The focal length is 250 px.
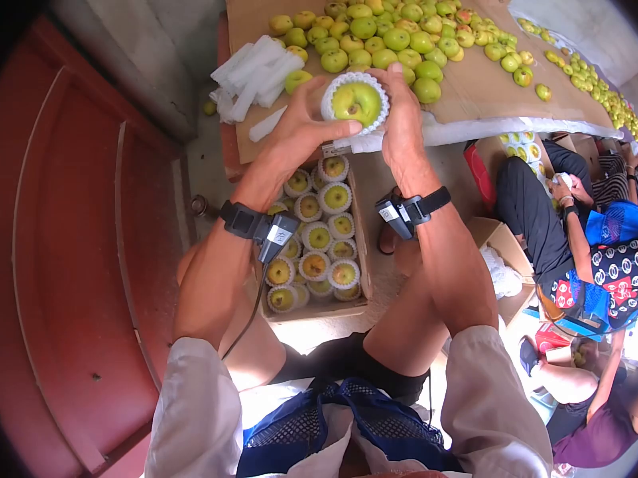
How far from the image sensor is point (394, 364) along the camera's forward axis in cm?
40.6

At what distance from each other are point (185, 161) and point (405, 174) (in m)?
0.901

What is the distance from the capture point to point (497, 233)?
60.9 cm

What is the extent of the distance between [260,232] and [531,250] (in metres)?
0.745

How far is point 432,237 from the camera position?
0.288 meters

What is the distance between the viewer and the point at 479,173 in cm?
80.6

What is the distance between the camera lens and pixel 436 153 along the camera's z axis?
0.874 m

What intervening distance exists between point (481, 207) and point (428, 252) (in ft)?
2.206

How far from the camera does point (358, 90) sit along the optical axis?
26.3 cm

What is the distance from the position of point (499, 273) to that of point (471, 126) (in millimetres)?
439

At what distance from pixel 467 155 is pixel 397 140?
807 mm

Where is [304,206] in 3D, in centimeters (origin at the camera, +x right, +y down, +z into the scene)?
(-3.9, -8.6, 64.5)

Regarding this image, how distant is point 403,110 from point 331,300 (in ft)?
1.854

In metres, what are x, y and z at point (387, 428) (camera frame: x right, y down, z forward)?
(0.081, 0.228, 0.221)

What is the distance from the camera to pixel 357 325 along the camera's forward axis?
2.645 ft

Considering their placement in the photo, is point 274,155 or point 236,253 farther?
point 236,253

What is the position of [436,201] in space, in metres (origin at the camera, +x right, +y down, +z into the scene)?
(0.143, -0.047, 0.272)

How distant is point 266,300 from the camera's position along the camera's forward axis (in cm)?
59.6

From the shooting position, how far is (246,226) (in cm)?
27.6
